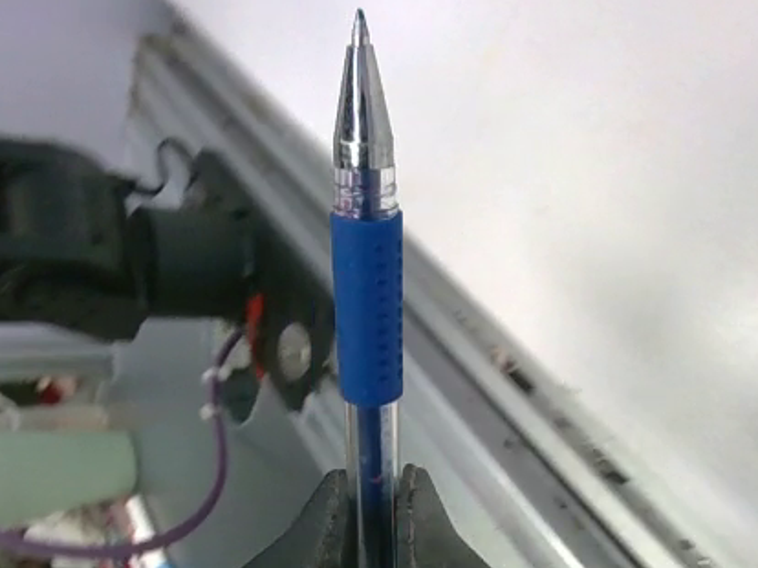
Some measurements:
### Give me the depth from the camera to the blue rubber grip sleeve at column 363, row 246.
It's 9.8cm away.

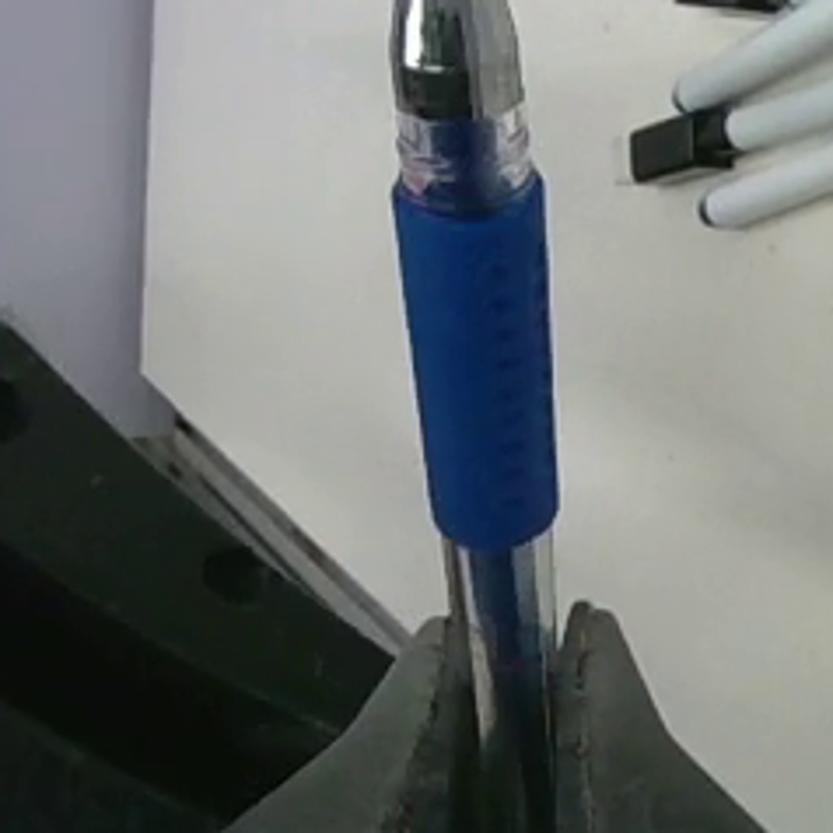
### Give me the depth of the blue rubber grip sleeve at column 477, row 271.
It's 9.5cm away.

